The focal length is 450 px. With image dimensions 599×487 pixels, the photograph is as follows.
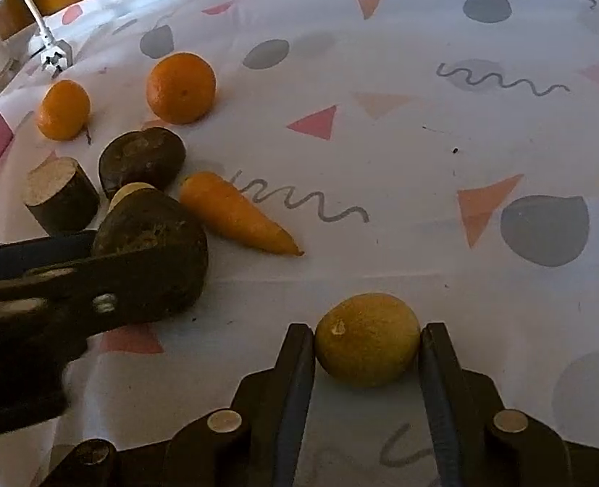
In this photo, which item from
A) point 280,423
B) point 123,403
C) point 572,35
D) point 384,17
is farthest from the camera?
point 384,17

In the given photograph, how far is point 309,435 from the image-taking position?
0.115 meters

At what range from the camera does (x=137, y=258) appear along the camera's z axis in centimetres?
11.3

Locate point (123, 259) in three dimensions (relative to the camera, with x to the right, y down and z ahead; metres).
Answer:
(-0.045, 0.004, 0.109)

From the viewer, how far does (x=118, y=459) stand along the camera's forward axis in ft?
0.247

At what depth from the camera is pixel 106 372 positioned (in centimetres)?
14.5

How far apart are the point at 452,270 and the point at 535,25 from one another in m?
0.172

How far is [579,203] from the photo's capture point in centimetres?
12.7

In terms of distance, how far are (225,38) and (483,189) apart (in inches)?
8.31

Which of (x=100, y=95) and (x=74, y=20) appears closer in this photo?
(x=100, y=95)

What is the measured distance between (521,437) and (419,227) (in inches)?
3.54

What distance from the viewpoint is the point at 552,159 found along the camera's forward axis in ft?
0.486

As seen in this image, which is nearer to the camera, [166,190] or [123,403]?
[123,403]

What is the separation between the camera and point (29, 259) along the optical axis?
0.459 feet

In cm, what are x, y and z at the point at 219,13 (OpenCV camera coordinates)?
(-5.9, -15.5, 27.4)

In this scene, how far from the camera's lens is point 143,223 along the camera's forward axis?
0.151 metres

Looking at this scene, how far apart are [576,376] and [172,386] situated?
0.398 feet

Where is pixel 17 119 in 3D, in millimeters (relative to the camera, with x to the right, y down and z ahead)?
(-239, -96, 309)

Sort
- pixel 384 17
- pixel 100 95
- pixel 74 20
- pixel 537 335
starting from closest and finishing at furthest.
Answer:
pixel 537 335 → pixel 384 17 → pixel 100 95 → pixel 74 20

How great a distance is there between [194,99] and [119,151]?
0.156 ft

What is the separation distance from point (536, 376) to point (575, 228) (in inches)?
2.04

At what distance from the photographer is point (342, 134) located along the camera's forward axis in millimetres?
193

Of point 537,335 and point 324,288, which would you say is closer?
point 537,335
